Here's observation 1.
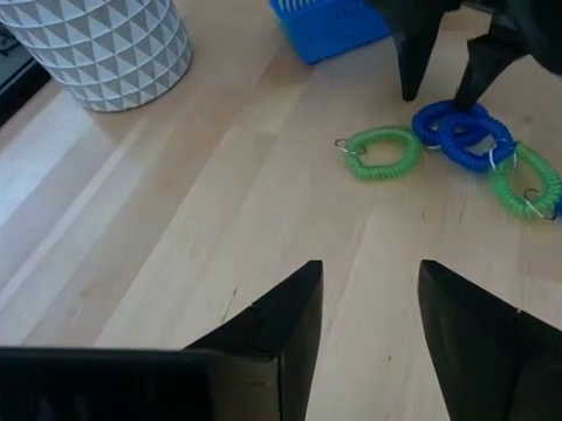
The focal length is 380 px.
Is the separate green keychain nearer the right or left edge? right
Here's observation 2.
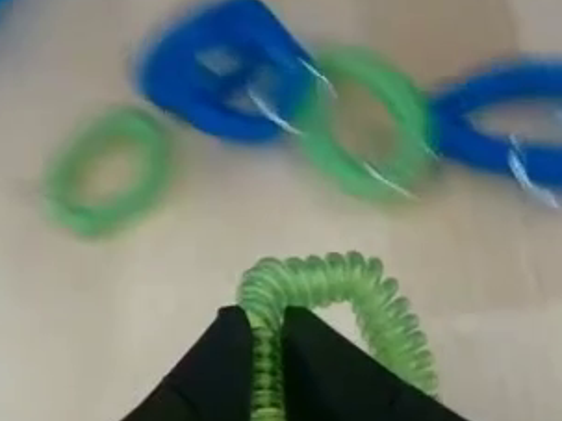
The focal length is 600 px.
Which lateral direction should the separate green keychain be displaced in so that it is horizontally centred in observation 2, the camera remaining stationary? right
